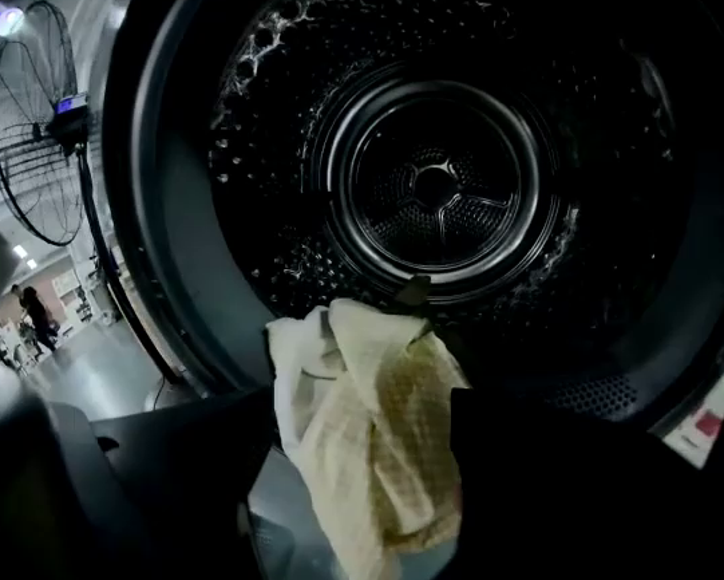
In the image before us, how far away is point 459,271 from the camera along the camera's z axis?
48.6 centimetres

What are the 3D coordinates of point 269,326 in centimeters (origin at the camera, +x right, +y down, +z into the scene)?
(-7.4, 2.9, 15.2)

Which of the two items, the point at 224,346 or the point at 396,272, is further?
the point at 396,272

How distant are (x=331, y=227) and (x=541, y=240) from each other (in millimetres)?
496

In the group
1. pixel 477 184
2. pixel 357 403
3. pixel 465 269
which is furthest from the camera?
pixel 465 269

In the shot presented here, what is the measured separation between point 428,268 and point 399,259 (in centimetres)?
8.1

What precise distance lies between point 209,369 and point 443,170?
0.55 meters

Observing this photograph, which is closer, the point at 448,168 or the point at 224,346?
the point at 224,346

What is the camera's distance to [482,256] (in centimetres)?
45.7

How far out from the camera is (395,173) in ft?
1.48

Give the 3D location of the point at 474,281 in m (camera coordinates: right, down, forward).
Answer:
(0.282, -0.021, 0.472)

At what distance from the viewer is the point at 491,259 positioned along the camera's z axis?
0.44 meters

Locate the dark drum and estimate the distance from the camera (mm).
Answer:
(440, 185), 433 mm

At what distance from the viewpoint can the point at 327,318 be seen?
17.0cm

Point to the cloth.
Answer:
[368,466]

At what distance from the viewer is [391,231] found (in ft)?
1.68

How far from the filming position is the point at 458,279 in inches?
19.22

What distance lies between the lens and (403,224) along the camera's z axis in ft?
1.63

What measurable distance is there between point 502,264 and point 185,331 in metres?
0.57
